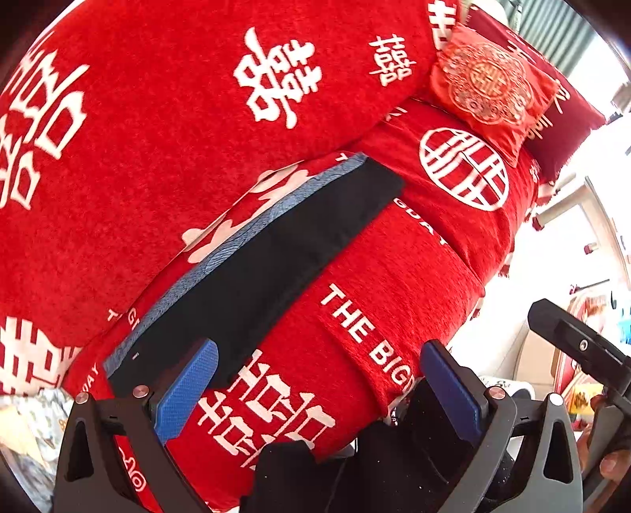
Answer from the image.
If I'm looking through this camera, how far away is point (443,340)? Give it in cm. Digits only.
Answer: 42.3
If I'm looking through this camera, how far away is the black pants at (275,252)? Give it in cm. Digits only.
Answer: 44.3
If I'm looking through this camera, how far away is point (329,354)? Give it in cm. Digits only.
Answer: 38.9
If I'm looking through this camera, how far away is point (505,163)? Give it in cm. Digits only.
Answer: 51.9
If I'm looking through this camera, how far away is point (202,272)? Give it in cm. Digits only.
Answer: 42.5
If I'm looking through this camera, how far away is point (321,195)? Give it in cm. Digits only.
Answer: 49.0
